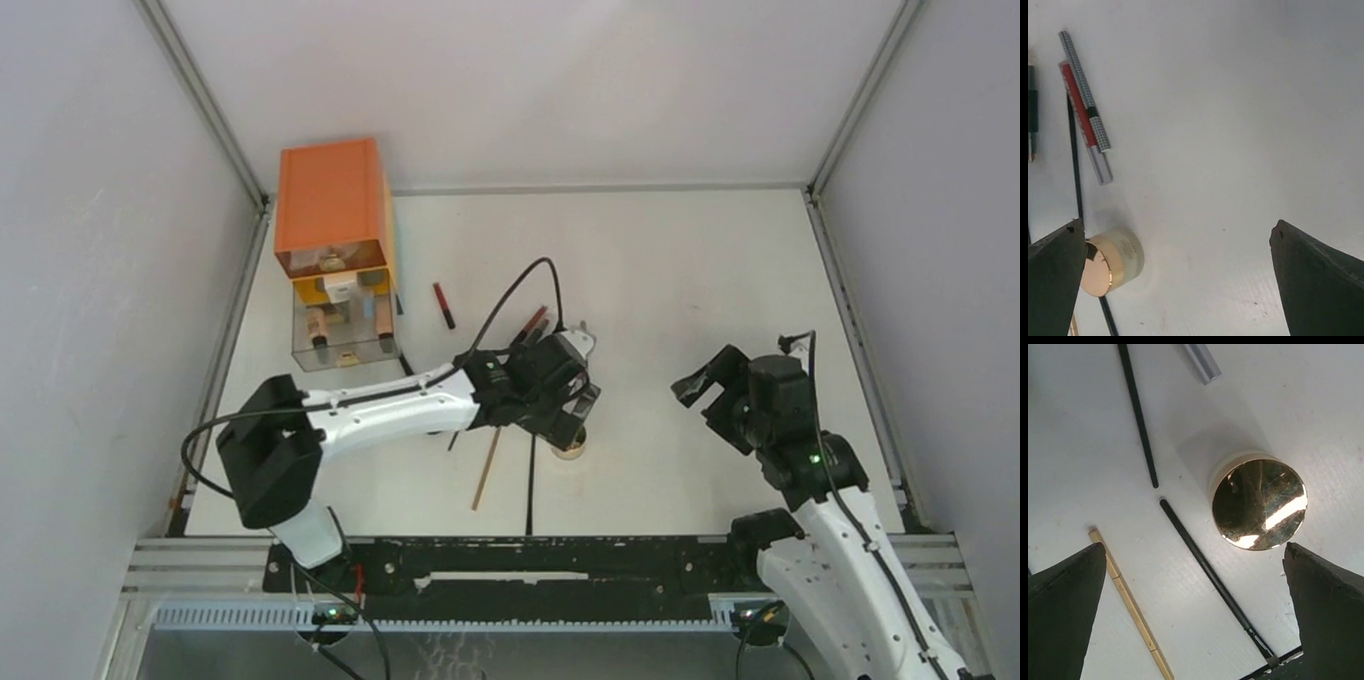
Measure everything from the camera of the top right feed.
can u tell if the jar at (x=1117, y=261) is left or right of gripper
left
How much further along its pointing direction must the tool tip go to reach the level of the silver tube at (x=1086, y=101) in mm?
about 193mm
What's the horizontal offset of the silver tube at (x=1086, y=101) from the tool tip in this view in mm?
left: 92mm
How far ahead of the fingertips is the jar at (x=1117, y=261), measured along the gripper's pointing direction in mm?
about 60mm
